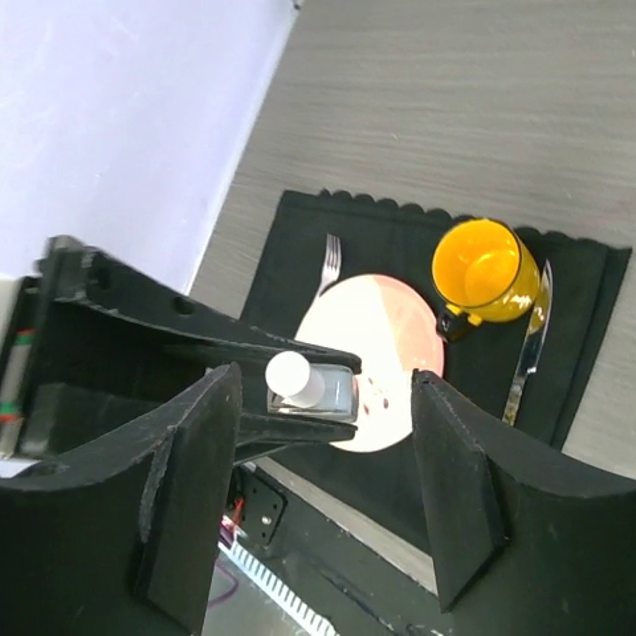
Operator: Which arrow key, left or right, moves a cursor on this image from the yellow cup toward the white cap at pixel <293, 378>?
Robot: left
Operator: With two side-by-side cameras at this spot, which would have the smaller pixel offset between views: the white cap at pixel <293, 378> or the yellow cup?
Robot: the yellow cup
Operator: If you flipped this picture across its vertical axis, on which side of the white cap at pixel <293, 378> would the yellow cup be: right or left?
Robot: left
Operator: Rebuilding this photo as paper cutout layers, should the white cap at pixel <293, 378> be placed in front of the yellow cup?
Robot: yes
